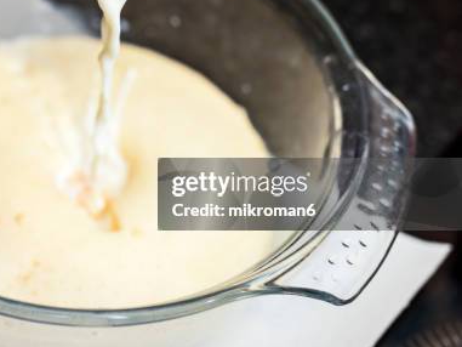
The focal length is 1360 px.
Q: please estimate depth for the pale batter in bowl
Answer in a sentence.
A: The depth is 60.2 cm.
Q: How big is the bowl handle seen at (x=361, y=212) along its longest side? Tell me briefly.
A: 8.0 cm or so.
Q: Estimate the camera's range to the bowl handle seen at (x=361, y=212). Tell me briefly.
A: 52.4 cm or so.
